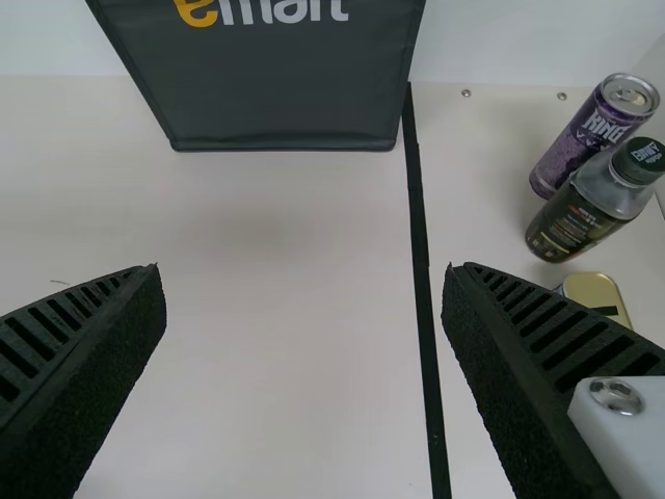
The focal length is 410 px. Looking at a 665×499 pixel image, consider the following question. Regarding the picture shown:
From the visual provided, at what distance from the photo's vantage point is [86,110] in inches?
22.11

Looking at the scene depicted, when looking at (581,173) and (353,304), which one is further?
(353,304)

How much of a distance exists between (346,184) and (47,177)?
0.381 metres

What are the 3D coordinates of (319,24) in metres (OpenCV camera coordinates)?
(-0.013, -0.208, 0.375)

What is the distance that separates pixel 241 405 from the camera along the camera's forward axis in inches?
15.85

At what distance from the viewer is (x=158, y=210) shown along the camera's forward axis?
0.495m

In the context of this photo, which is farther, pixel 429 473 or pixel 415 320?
pixel 415 320

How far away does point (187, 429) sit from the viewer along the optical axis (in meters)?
0.392

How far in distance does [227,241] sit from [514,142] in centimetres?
40.0

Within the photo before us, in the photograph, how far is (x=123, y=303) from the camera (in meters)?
0.093

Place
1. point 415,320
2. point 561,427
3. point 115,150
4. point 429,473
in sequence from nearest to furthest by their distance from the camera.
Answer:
1. point 561,427
2. point 429,473
3. point 415,320
4. point 115,150

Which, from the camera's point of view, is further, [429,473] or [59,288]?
[59,288]

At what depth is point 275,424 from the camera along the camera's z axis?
39.6 cm

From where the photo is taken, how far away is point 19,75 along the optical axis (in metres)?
0.587

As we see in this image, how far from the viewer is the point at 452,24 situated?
1.689 ft

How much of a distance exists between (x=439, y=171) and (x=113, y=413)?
49.7 centimetres

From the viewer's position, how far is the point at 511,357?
0.076m

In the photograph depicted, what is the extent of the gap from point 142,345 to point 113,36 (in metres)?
0.381

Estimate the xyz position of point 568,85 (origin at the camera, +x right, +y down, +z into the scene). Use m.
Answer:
(0.348, -0.241, 0.596)

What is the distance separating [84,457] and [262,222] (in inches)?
16.64

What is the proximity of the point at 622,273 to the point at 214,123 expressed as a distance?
514 mm

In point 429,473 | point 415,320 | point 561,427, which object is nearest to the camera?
point 561,427

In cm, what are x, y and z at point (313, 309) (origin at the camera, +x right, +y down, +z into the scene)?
(-2.2, 6.6, 44.6)
